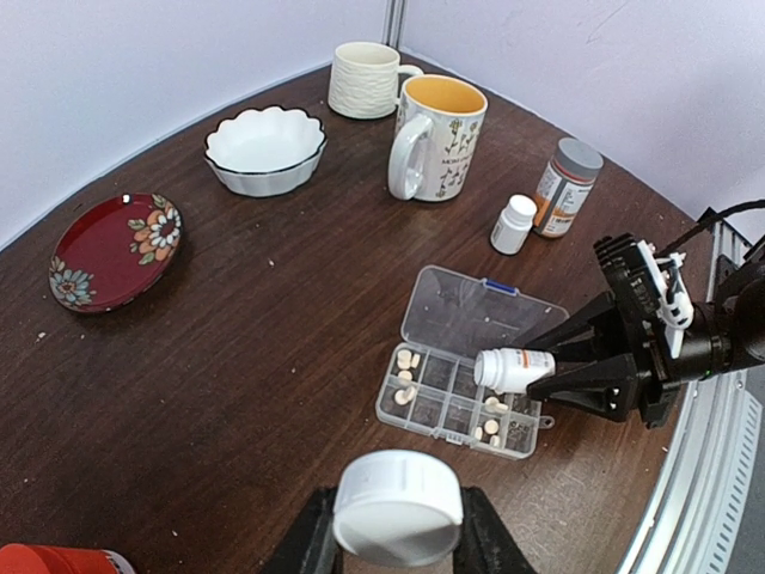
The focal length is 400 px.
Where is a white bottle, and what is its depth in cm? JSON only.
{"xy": [516, 218], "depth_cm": 37.4}
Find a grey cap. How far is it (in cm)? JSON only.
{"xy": [577, 158], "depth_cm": 35.4}
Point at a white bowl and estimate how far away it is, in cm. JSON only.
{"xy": [264, 152], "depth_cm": 45.0}
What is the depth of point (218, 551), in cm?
22.7
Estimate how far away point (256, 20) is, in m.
0.484
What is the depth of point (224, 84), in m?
0.515
